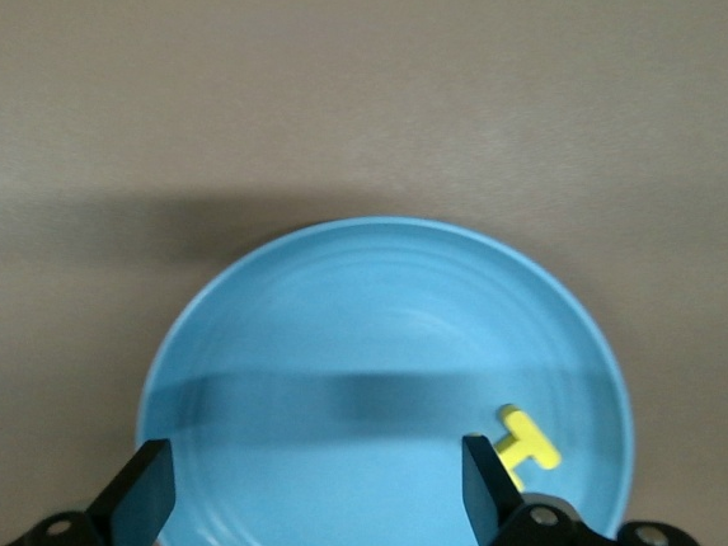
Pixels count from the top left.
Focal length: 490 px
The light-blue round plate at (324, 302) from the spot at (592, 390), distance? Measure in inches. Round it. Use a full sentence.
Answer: The light-blue round plate at (324, 302) and the spot at (592, 390) sit about 5 inches from each other.
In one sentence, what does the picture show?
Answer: It shows a gripper's black fingers over a light-blue plate that holds a small yellow T-shaped object.
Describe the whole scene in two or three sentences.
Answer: A round light-blue plate sits on a plain brownish-beige surface, with a small yellow T-shaped piece lying on its right side. Two black gripper fingers reach in from the bottom edge of the view. A soft shadow band falls across the surface and the plate.
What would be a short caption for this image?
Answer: Yellow T-shaped piece on a blue plate
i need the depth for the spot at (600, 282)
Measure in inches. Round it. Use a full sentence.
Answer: Along the camera's viewing axis, the spot at (600, 282) is 8 inches out.
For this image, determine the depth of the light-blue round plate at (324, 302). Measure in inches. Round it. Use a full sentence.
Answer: Along the camera's viewing axis, the light-blue round plate at (324, 302) is 8 inches out.
